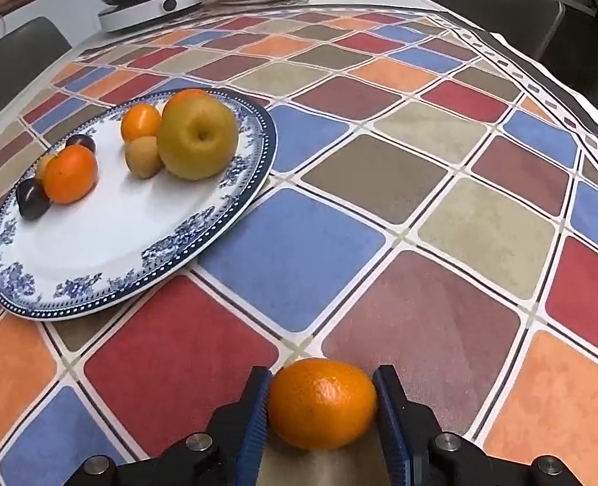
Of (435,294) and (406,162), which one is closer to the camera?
(435,294)

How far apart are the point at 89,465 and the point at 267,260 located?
0.12m

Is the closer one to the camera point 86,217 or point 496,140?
point 86,217

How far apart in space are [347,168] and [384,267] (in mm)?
75

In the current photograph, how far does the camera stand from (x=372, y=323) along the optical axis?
0.14 metres

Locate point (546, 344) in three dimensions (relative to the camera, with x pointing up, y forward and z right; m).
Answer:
(-0.042, 0.124, 0.110)

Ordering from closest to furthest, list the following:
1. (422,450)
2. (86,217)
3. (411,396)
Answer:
(422,450), (411,396), (86,217)

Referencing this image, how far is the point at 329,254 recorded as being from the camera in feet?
0.53

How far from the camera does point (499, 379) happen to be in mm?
117

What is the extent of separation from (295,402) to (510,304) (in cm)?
10.8

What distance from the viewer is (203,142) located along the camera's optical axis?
0.18 metres

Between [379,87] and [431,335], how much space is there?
229 millimetres

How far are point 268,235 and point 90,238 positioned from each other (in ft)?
0.35

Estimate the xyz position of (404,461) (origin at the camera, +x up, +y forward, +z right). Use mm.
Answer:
(-50, 68, 24)

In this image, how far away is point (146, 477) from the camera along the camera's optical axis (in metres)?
0.07

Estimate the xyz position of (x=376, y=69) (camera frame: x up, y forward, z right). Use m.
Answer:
(0.171, 0.310, 0.072)

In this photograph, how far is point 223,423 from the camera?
84mm

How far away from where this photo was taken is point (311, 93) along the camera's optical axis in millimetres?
276

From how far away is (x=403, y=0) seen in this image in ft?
2.03

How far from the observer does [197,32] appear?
18.46 inches

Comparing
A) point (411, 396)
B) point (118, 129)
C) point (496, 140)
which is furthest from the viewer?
point (118, 129)

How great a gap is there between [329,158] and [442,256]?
93 mm

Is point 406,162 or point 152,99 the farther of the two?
point 152,99
